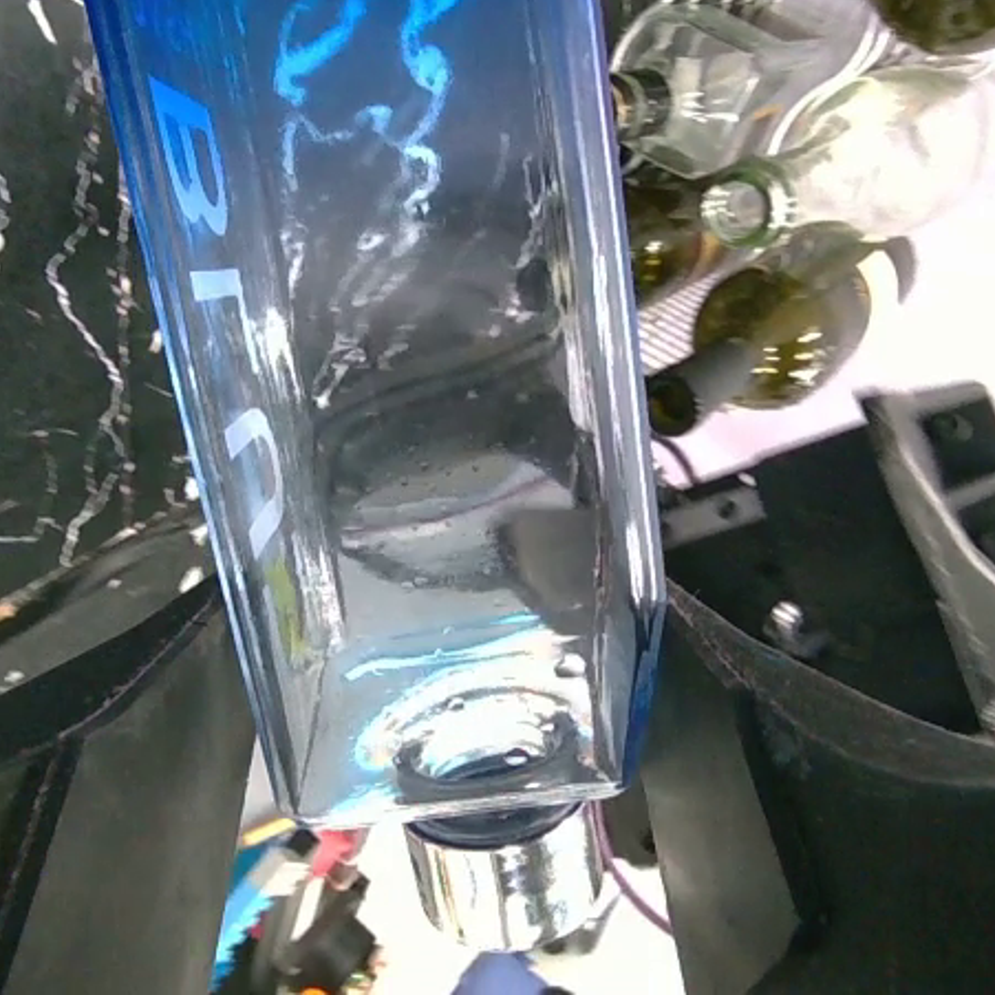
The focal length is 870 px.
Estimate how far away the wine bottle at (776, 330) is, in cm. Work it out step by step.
Physical span: about 7.1 cm
Edge pixels: (737, 274), (817, 388)
Span in the image = sqrt((817 - 737)^2 + (388 - 274)^2) = 139 px
Depth = focal length * physical span / span in the image = 870 * 7.1 / 139 = 44.4 cm
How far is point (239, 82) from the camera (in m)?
0.110
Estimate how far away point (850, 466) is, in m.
0.223
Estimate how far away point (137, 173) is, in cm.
9.9
